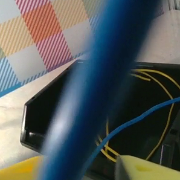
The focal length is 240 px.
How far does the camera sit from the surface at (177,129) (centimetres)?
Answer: 23.9
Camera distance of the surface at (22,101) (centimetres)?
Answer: 56.2
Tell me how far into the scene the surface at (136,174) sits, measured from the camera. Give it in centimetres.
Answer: 7.6
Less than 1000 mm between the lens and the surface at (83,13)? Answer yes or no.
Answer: yes
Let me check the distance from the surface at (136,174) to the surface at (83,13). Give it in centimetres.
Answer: 65.9
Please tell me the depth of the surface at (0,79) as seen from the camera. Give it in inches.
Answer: 26.1
